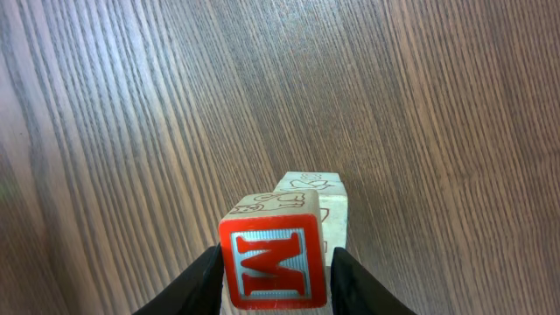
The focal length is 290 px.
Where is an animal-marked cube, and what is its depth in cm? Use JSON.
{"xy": [271, 234], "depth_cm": 8.6}
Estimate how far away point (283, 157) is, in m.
0.17
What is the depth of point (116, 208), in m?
0.20
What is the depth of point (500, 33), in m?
0.15
